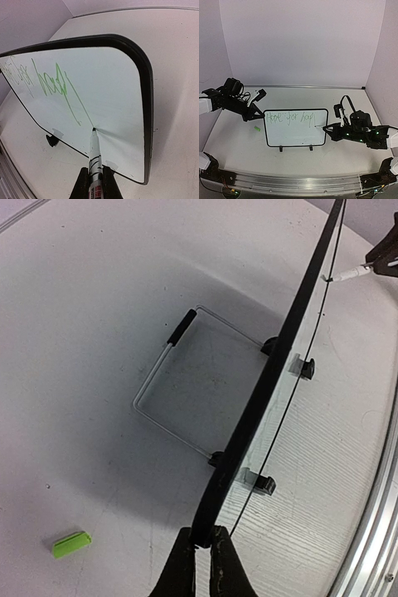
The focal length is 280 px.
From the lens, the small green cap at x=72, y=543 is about 23 centimeters away.
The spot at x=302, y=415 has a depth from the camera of 33 centimeters.
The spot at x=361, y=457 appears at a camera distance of 32 centimeters.
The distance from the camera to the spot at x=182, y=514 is 26 centimeters.
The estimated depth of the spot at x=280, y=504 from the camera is 28 centimeters.
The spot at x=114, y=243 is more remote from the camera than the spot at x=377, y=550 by 10 centimeters.
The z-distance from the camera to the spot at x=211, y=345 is 34 centimeters.
